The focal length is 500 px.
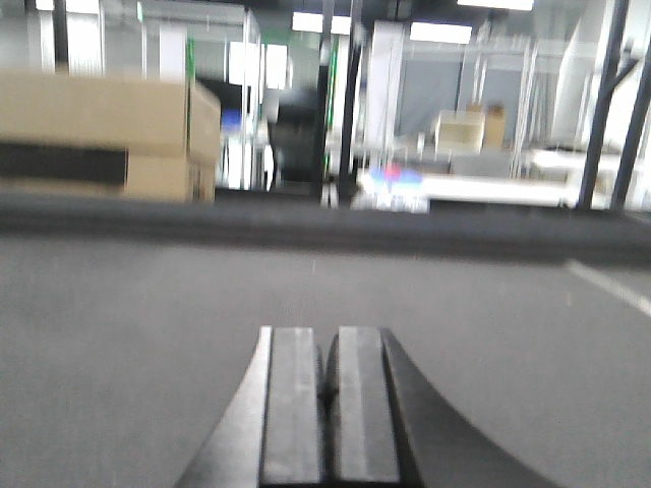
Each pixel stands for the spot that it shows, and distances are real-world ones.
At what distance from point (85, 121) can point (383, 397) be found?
969 mm

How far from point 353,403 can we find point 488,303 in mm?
654

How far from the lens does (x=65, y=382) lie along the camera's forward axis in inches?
17.65

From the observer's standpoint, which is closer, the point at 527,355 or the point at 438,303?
the point at 527,355

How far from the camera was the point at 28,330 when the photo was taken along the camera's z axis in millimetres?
546

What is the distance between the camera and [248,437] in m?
0.082

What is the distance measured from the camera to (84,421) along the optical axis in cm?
39.2

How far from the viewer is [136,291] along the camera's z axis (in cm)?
67.2

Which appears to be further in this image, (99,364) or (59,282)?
(59,282)

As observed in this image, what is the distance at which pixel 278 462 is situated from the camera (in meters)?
0.077

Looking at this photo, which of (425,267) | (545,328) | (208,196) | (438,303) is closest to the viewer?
(545,328)

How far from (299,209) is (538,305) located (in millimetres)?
465

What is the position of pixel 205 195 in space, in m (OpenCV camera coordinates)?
(-0.269, -0.072, 1.139)

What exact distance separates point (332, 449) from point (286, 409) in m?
0.011

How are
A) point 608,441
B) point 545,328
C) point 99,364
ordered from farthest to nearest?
point 545,328, point 99,364, point 608,441

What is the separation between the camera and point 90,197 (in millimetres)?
908

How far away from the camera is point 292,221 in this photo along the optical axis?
94.4 centimetres

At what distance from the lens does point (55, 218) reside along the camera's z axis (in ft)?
2.989

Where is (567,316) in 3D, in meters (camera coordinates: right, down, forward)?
(0.317, 0.117, 0.663)

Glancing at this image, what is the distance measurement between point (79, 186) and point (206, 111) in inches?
11.91

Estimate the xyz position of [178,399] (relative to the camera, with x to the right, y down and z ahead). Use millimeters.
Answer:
(-123, 145, 427)

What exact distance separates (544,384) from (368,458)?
46.7 centimetres
